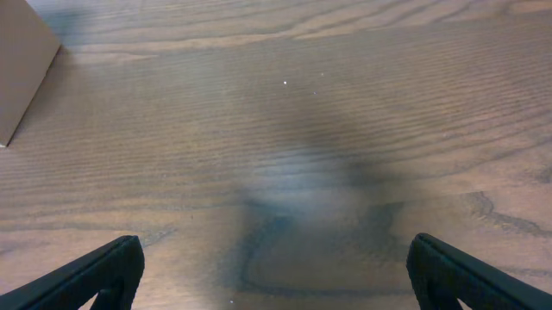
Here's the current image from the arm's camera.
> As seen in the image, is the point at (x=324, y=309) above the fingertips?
No.
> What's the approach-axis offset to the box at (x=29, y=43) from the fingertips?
20.5 cm.
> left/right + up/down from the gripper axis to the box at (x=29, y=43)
The in-plane displacement from the gripper axis to the box at (x=29, y=43) amounts to 22.9 cm to the left and 5.7 cm up.
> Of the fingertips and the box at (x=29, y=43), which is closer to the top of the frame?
The box at (x=29, y=43) is closer to the top edge than the fingertips.
